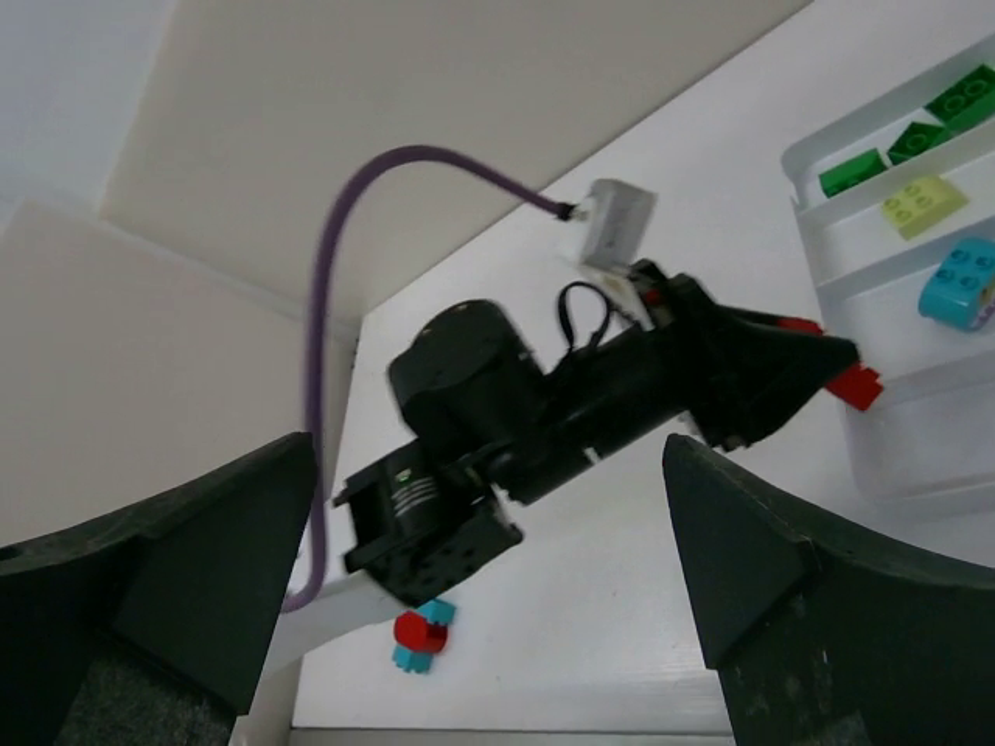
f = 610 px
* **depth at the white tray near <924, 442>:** 16.5 in.
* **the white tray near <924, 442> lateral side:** Right.
